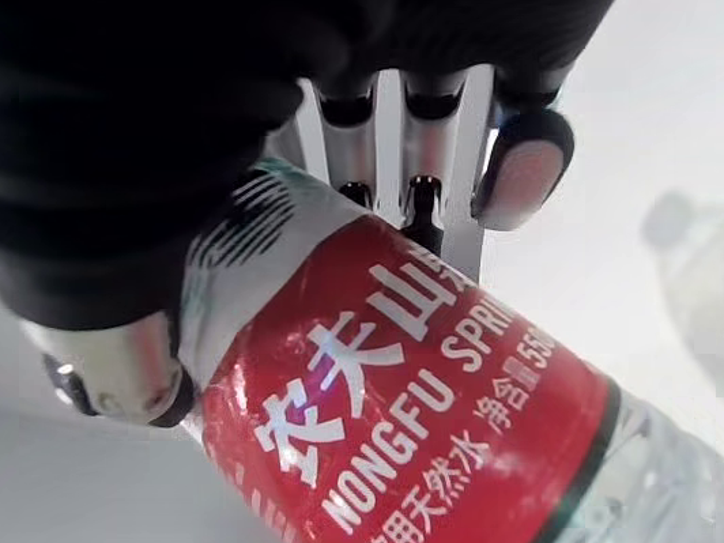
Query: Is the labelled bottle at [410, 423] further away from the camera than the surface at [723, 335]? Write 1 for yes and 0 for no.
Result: 0
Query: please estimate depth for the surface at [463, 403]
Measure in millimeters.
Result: It's about 68 mm away.
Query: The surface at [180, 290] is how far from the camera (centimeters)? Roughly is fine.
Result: The depth is 7 cm.
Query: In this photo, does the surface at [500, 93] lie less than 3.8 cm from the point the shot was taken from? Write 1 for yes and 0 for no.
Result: 0
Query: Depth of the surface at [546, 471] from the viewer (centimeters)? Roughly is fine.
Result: It's roughly 6 cm from the lens.
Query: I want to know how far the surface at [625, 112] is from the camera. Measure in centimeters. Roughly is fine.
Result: Around 27 cm.
